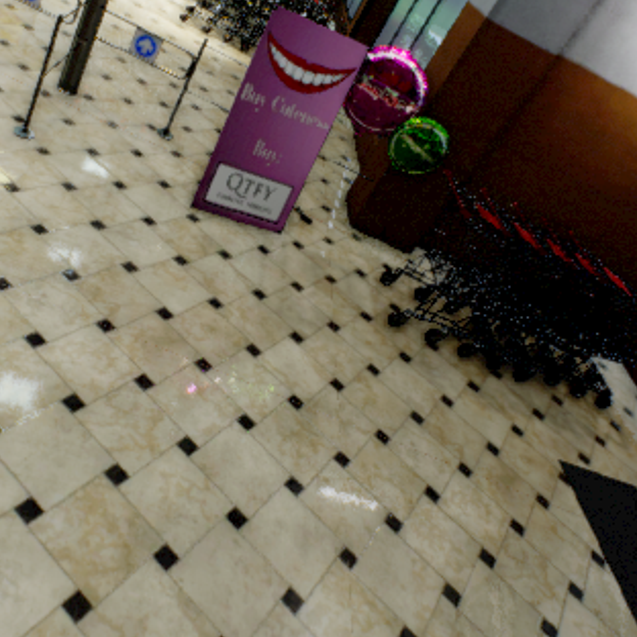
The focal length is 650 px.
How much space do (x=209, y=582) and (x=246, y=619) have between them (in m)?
0.22

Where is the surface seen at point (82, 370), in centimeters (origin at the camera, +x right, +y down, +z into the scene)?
(-127, 26, 345)

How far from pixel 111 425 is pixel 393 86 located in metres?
3.49

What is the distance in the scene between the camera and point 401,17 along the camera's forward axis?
9924 mm

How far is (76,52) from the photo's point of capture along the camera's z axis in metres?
5.30

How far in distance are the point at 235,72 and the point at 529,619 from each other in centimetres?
685

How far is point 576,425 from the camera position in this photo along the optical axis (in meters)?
5.76

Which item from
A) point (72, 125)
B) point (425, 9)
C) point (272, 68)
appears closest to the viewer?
point (272, 68)

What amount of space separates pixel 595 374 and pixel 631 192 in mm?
1810

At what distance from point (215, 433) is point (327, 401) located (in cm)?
93

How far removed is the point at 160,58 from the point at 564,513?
20.1 feet

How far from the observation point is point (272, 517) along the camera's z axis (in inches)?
135

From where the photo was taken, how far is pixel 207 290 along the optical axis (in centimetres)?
450

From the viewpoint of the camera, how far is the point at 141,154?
5422mm

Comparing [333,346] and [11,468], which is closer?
[11,468]

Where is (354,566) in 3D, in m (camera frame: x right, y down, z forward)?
(0.16, 1.22, 3.49)

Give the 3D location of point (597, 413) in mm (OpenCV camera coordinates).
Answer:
(2410, 784, 6115)

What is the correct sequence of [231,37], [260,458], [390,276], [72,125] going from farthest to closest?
[231,37]
[390,276]
[72,125]
[260,458]

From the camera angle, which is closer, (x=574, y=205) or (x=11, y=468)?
(x=11, y=468)

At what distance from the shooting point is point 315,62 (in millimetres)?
4849

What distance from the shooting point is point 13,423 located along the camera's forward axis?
301cm

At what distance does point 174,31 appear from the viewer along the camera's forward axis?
822 cm

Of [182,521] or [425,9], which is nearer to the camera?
[182,521]
